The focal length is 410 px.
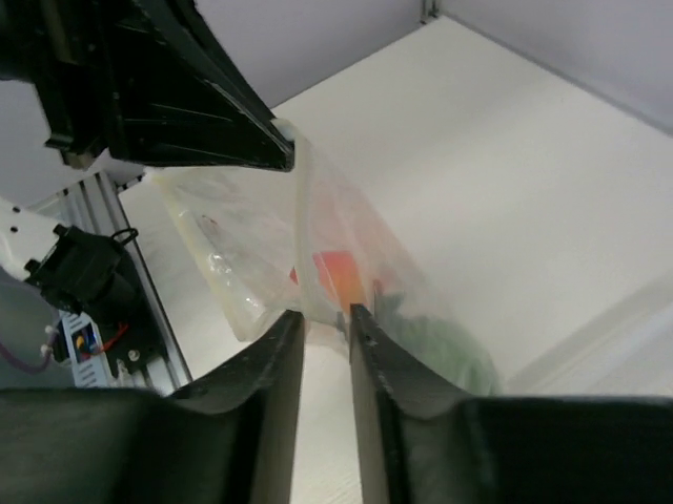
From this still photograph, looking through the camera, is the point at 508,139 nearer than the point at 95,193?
Yes

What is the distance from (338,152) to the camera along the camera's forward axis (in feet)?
2.15

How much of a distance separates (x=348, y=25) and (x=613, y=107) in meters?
0.49

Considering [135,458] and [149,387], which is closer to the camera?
[135,458]

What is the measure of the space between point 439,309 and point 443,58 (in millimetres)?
501

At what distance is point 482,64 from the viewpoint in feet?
2.34

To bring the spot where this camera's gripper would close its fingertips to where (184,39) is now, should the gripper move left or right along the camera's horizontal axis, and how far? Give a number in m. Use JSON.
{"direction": "left", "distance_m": 0.059}

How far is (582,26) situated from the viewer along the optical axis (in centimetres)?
61.2

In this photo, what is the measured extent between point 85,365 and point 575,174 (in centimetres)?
69.4

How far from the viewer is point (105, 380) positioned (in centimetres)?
50.4

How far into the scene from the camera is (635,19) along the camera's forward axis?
54.5 cm

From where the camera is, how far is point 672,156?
54.3 centimetres

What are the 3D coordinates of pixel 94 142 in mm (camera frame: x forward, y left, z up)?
(182, 108, 51)

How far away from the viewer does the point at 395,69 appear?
745mm

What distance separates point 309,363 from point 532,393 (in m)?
0.24

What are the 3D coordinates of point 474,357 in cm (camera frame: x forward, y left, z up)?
(44.3, -14.9, -11.0)

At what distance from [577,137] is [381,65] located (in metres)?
0.36

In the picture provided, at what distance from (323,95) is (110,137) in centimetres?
60.9

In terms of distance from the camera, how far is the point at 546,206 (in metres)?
0.53

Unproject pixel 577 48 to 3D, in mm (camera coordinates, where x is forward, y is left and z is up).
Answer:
(635, -376, 323)

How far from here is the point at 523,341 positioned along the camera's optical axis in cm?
44.6

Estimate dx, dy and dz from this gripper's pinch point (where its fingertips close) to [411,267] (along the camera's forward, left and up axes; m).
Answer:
(0.367, -0.098, 0.006)

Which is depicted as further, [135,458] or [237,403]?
[237,403]

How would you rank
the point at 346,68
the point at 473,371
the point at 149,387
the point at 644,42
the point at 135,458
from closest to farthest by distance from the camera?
the point at 135,458
the point at 473,371
the point at 149,387
the point at 644,42
the point at 346,68

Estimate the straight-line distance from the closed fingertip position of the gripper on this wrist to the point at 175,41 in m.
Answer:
0.12

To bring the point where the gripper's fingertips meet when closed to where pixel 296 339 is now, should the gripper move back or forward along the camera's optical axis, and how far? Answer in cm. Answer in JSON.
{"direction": "back", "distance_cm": 2.4}

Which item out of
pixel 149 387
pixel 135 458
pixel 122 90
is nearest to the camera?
pixel 135 458
